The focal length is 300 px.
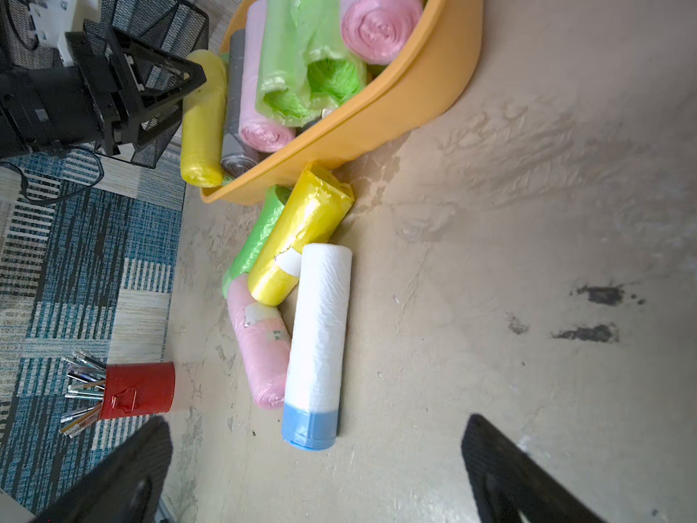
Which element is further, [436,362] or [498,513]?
[436,362]

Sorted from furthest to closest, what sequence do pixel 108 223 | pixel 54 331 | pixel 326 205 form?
pixel 108 223 > pixel 54 331 > pixel 326 205

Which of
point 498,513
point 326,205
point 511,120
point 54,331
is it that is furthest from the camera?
point 54,331

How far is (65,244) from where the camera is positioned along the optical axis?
23.27 inches

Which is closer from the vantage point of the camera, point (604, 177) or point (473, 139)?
point (604, 177)

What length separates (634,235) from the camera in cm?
15.1

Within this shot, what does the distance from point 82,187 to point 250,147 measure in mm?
609

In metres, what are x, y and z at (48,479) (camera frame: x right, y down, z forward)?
(-0.597, 0.405, 0.533)

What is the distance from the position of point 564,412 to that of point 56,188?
88.8 centimetres

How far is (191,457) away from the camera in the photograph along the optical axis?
0.454 meters

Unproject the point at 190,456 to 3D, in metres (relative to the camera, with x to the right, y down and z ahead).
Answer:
(-0.253, 0.290, 0.454)

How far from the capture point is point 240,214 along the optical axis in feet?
1.497

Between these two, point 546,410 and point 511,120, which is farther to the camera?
point 511,120

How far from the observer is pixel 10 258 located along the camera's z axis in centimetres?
52.8

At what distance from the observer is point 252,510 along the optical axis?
31.6 centimetres

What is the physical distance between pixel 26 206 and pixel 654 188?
0.903 metres

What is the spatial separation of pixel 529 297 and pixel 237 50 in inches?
13.63

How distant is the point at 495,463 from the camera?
0.271 ft

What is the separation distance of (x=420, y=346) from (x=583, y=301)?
9.0 centimetres

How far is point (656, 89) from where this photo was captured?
15.4 centimetres

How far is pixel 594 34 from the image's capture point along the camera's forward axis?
0.171 m

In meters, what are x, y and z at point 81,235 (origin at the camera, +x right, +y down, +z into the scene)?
(-0.602, -0.054, 0.613)

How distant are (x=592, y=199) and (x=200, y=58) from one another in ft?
1.201
